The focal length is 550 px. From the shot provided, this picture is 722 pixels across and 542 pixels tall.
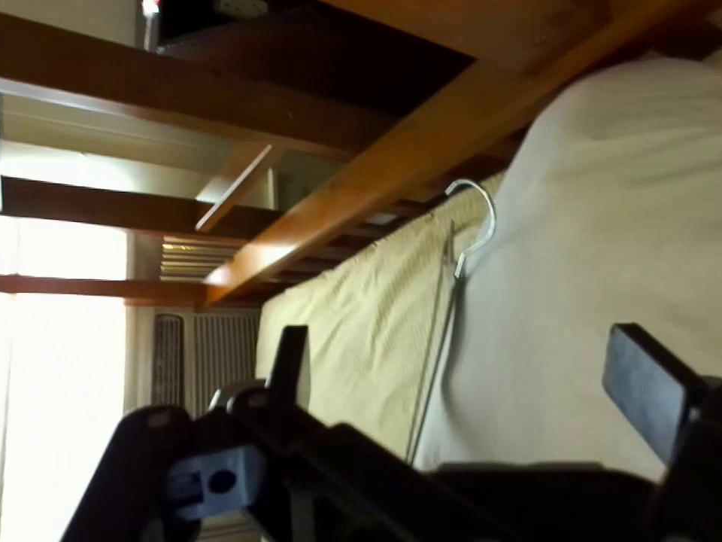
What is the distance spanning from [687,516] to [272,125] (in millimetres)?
532

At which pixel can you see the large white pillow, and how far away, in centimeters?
(609, 285), 29.7 centimeters

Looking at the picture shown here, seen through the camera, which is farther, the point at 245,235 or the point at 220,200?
the point at 245,235

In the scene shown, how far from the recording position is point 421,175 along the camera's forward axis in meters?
0.577

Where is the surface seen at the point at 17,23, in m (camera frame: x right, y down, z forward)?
(-0.280, -0.202, 0.450)

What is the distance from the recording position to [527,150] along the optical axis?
390 millimetres

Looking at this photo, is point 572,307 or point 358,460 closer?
point 358,460

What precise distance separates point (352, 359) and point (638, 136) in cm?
56.4

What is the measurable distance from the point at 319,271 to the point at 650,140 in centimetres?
64.1

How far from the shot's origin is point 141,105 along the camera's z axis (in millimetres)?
484

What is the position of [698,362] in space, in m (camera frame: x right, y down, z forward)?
(0.154, 0.042, 0.252)

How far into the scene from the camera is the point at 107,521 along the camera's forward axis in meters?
0.083

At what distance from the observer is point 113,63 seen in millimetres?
481

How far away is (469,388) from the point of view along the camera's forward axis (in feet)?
1.246

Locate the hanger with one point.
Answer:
(492,214)

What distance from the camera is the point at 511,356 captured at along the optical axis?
348 millimetres

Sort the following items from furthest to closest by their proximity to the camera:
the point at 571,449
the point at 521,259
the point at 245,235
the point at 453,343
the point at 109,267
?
1. the point at 109,267
2. the point at 245,235
3. the point at 453,343
4. the point at 521,259
5. the point at 571,449

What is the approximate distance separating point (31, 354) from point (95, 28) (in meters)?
0.599

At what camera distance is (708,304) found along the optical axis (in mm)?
256
